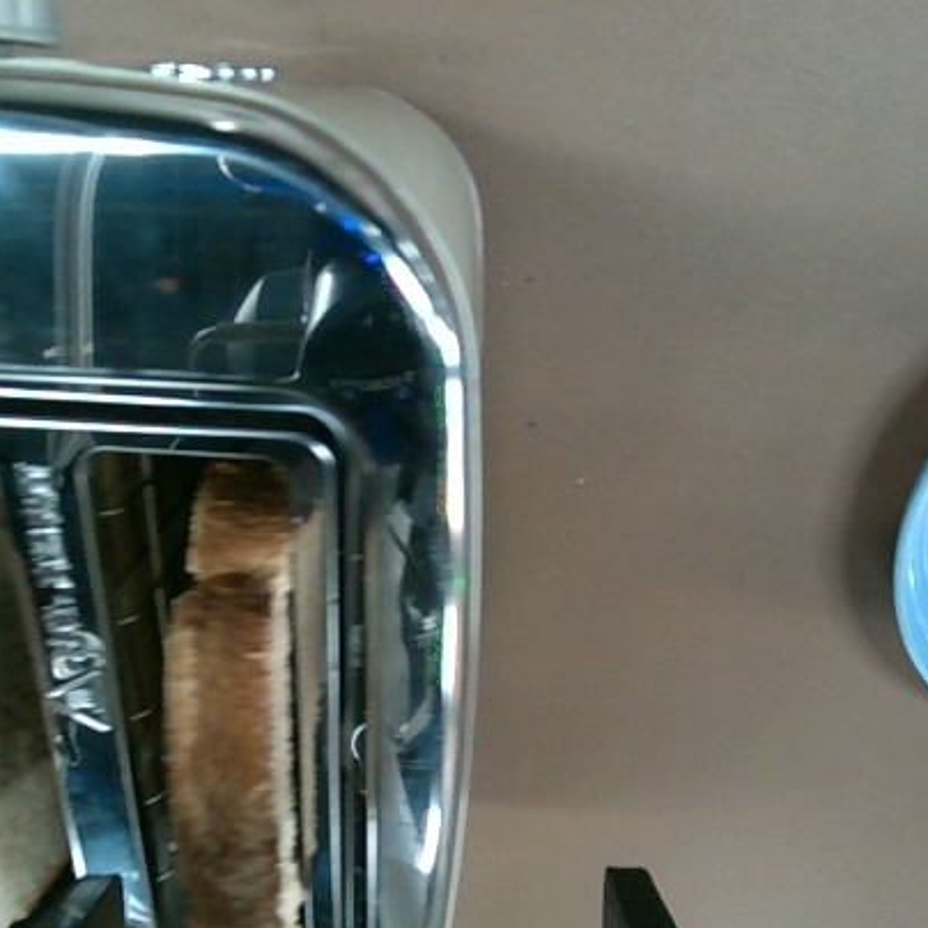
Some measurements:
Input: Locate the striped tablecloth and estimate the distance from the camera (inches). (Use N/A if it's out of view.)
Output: N/A
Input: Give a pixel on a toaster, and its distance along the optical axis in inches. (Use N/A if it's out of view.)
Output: (419, 276), 5.3 inches
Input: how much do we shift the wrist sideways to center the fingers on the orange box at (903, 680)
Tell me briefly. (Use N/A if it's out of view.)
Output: N/A
